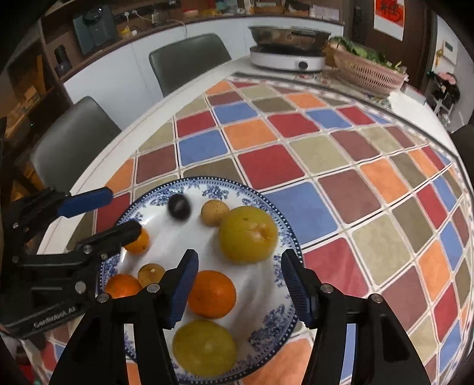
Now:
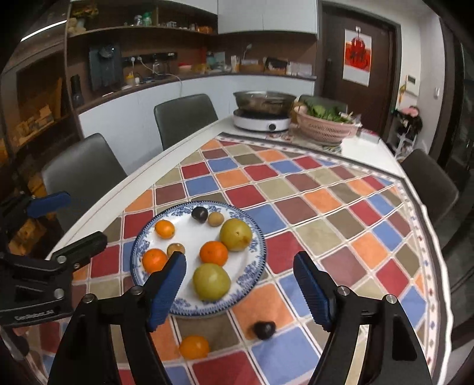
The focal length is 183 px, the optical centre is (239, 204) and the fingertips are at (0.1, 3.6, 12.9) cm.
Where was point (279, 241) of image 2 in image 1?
[326, 259]
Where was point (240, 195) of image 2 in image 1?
[262, 162]
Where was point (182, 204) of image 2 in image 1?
[169, 183]
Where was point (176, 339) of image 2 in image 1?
out of view
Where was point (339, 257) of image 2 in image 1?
[404, 284]
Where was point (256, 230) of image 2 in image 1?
[287, 235]
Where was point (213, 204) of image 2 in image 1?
[216, 183]
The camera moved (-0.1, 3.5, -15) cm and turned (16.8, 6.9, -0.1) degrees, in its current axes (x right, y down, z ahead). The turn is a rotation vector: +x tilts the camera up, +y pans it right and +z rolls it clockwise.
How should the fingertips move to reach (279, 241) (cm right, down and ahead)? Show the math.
Match in image 1: (326, 259)
Lens distortion: noticeable, but triangulation still works here
Corrected for the turn = (326, 259) rotated by (-16.8, -6.9, 0.1) degrees = (310, 320)
Disparity in y = 320 - 241 = 79 px
Pixels from centre = 320 - 204 = 116 px
Depth = (focal length * move down - pixels from centre * move ahead) / disparity = (183 * 3.5 - 116 * (-15)) / 79 = (640.5 - (-1740)) / 79 = 2380.5 / 79 = 30.1 cm
Right of the camera ≈ 6.7 cm
Down from the camera ≈ 6.4 cm
Offset = (right, down, depth) - fingertips = (6.7, 6.4, 30.1) - (0.1, 3.6, 12.9) = (6.6, 2.8, 17.2) cm
If I closed now, would that point be between the fingertips? no
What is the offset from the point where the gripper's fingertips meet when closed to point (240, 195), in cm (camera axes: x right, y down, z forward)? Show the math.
Match in image 1: (262, 162)
Lens distortion: small
Corrected for the turn = (262, 162) rotated by (-16.8, -6.9, 0.1) degrees = (239, 217)
Disparity in y = 217 - 195 = 22 px
Pixels from centre = 217 - 204 = 13 px
Depth = (focal length * move down - pixels from centre * move ahead) / disparity = (183 * 3.5 - 13 * (-15)) / 22 = (640.5 - (-195)) / 22 = 835.5 / 22 = 38.0 cm
Right of the camera = (x - centre x) * depth / focal length = (240 - 239) * 38.0 / 183 = 0.2 cm
Down from the camera = (y - centre y) * depth / focal length = (195 - 204) * 38.0 / 183 = -1.9 cm
Offset = (right, down, depth) - fingertips = (0.2, -1.9, 38.0) - (0.1, 3.6, 12.9) = (0.1, -5.5, 25.1) cm
If I closed now, would that point be between the fingertips? no
